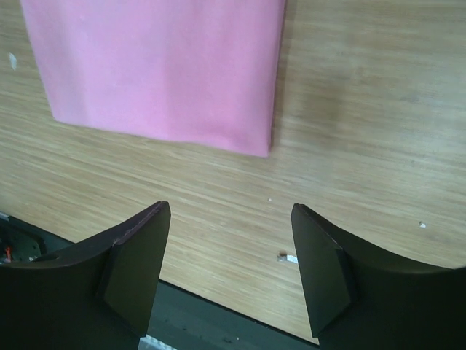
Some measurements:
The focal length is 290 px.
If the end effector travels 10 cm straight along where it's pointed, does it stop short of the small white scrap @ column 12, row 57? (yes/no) Yes
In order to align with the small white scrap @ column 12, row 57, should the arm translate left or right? left
